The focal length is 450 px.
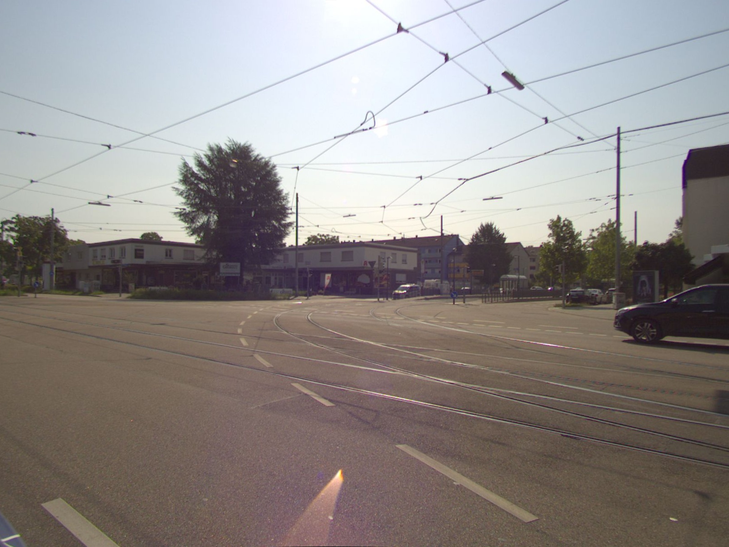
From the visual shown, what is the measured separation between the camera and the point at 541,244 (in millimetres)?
38750

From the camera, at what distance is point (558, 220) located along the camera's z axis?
131ft

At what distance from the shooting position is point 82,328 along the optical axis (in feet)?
47.2

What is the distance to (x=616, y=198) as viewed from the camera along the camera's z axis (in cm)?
3201

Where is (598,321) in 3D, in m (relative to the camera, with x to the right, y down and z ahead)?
(11.48, 2.28, 23.26)

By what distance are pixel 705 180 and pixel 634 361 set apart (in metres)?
36.6

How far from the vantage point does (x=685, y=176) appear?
38.7 m

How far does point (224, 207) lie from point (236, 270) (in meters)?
7.61

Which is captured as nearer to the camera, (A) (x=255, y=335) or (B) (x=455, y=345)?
(B) (x=455, y=345)

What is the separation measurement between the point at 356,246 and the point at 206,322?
4561 cm

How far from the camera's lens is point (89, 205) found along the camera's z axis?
1362 inches

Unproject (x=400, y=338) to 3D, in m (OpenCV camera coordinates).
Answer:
(1.00, 1.82, 13.13)

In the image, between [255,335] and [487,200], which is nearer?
[255,335]

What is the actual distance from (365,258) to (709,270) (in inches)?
1438

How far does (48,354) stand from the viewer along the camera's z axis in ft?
29.6

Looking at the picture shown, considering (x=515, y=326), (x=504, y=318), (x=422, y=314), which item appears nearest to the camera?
(x=515, y=326)

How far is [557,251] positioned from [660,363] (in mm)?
31023

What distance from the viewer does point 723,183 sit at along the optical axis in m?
37.4

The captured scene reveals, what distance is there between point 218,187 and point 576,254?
128 ft

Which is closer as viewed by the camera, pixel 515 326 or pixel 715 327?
pixel 715 327

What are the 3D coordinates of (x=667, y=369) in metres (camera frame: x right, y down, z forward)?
(5.66, 1.75, 8.94)

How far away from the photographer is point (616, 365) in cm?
930

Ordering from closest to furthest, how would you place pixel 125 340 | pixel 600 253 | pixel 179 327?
pixel 125 340, pixel 179 327, pixel 600 253
